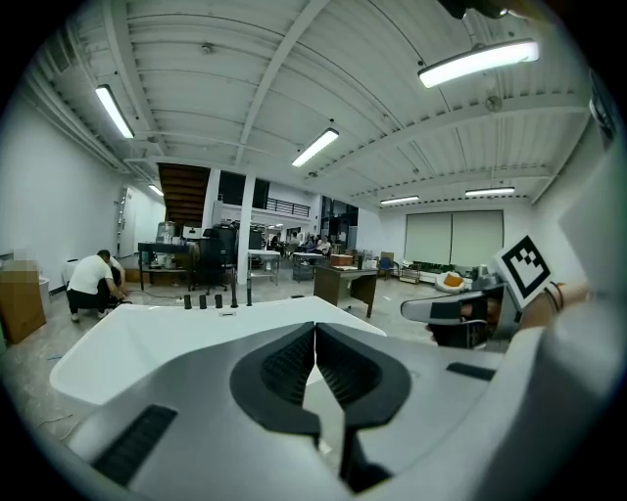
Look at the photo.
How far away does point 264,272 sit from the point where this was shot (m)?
Point 264,272 sits about 3.660 m away.
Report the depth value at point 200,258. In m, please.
2.685 m, roughly.
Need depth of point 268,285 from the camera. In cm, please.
350.2 cm, roughly.
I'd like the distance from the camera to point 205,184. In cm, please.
It's about 328.5 cm away.
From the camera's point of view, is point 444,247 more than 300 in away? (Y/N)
N
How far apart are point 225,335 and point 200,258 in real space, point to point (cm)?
Somewhere around 279.8 cm.
